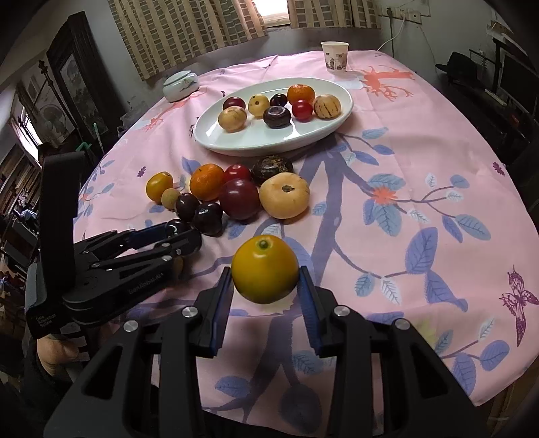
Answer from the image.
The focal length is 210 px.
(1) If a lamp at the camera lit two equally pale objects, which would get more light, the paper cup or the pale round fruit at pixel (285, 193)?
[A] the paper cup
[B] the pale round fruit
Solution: [B]
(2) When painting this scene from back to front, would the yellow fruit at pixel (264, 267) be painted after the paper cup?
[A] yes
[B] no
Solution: [A]
